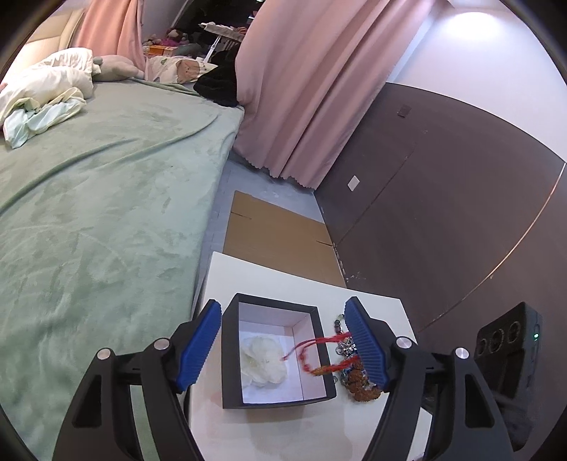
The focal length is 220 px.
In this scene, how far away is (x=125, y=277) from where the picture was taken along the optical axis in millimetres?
217

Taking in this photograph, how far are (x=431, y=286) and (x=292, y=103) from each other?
1.374 metres

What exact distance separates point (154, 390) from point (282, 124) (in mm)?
1615

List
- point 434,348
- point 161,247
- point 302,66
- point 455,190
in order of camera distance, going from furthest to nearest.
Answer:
point 302,66
point 455,190
point 434,348
point 161,247

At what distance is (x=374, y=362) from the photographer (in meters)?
0.072

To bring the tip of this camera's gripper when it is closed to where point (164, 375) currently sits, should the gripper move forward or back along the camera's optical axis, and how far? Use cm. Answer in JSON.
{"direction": "back", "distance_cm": 7.5}

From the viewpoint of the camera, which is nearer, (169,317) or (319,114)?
(169,317)

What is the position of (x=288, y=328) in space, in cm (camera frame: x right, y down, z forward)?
(0.7, 11.9, 28.6)

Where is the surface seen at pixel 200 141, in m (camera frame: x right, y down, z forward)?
(-0.261, -0.316, 0.597)

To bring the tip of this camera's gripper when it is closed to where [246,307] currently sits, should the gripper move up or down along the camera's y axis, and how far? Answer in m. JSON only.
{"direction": "down", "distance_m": 0.039}

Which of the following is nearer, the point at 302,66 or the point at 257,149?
the point at 302,66

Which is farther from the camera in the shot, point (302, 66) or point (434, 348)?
point (302, 66)

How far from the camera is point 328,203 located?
162.5cm

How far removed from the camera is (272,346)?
24.0cm

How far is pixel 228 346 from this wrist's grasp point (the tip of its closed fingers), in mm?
108

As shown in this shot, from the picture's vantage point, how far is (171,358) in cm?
6.6

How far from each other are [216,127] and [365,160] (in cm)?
100.7

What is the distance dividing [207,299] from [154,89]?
1325mm

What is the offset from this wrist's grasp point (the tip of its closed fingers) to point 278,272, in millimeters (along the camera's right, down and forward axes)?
(-8, 16, 229)

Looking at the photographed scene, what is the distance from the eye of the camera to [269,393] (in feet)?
0.671

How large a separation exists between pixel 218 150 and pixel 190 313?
51.8 cm

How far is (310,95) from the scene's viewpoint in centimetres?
124.2

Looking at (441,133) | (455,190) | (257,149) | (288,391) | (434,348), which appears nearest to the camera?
(288,391)

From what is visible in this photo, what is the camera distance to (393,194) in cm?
103.5

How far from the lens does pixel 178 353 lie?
6.9 cm

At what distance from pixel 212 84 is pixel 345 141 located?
1.059 metres

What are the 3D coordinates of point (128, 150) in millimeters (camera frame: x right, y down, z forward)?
(-366, -216, 385)
